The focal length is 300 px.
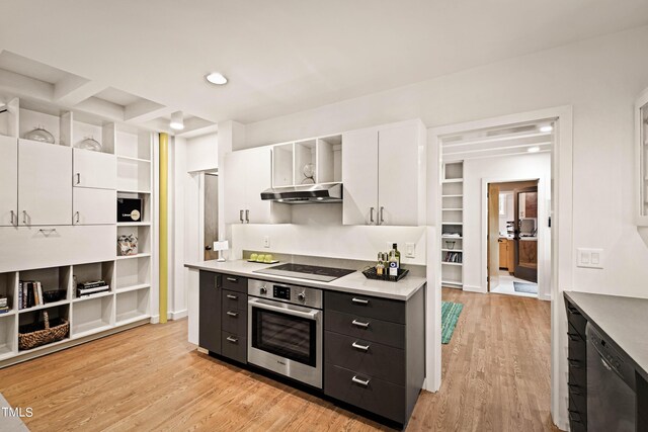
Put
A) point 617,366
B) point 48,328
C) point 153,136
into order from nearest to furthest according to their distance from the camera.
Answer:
point 617,366 → point 48,328 → point 153,136

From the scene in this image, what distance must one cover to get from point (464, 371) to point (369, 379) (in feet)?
4.05

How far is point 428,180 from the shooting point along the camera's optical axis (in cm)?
250

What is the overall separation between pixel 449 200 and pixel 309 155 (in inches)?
162

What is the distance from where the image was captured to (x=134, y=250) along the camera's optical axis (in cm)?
397

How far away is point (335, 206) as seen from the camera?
3.05 m

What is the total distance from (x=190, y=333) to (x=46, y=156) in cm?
236

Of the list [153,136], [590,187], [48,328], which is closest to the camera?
[590,187]

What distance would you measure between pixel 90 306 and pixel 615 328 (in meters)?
4.81

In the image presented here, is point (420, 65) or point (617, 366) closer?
point (617, 366)

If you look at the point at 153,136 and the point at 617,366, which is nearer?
the point at 617,366

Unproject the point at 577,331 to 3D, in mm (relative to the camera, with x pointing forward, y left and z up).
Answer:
(1839, -1560, -710)

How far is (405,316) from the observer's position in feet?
6.45

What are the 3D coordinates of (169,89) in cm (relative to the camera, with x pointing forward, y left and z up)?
(273, 141, 115)

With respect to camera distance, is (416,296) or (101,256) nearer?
(416,296)

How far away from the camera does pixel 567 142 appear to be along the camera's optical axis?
202 cm

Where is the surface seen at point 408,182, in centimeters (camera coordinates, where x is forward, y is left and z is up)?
(233, -66, 26)

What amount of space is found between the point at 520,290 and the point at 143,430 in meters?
6.40

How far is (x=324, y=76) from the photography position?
250 cm

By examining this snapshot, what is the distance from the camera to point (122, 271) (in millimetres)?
3939

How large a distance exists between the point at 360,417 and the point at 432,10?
2.69 meters

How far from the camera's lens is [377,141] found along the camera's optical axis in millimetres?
2465

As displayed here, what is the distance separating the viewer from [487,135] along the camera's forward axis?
2414 millimetres
